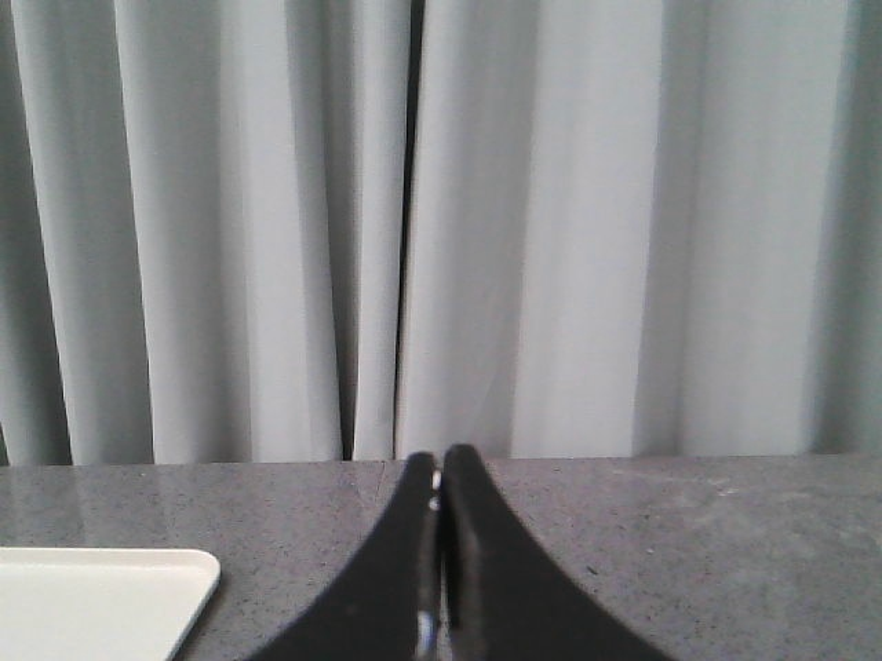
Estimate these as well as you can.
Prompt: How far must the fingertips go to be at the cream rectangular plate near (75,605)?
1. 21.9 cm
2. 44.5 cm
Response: 2

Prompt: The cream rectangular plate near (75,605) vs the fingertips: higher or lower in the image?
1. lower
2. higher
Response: 1

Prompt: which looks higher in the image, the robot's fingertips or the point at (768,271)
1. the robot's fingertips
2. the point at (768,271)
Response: 2

